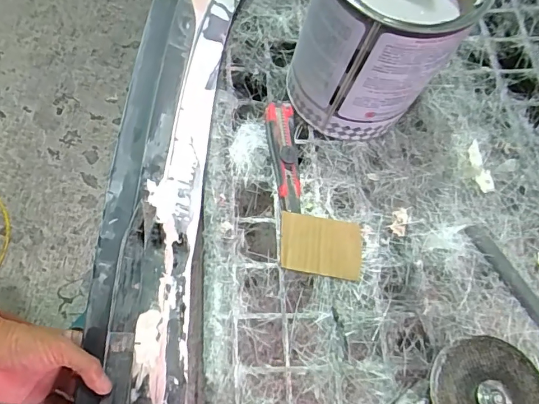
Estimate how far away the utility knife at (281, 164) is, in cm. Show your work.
Edge pixels: (278, 103), (290, 212)
True size parallel to the image plane ≈ 13.9 cm
Apparent size = √((290 - 278)² + (212 - 103)²) = 110 px
Focal length ≈ 440 px
Depth = focal length × true size / apparent size = 440 × 13.9 / 110 = 55.6 cm
